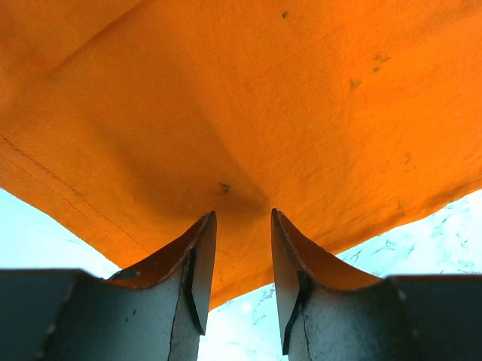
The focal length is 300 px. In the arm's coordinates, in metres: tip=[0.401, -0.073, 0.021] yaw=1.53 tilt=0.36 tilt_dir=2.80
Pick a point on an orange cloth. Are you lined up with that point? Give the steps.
Orange cloth: at (153, 114)
Going straight down, the gripper lands at: (240, 206)
Error right in the image ≈ -0.036 m
Error up in the image ≈ 0.054 m
Image right, in the arm's axes = (cos(yaw), sin(yaw)) = (cos(1.53), sin(1.53)) = (0.041, 0.999)
Image up, in the arm's axes = (-sin(yaw), cos(yaw)) = (-0.999, 0.041)
Move = error right × image right + error up × image up = -0.036 × (0.041, 0.999) + 0.054 × (-0.999, 0.041) = (-0.055, -0.034) m
New position = tip + move = (0.401, -0.073) + (-0.055, -0.034) = (0.346, -0.107) m
Length of the move = √((-0.055)² + (-0.034)²) = 0.065 m
Lined up (within 0.02 m)? 0.065 ≥ 0.02, so no
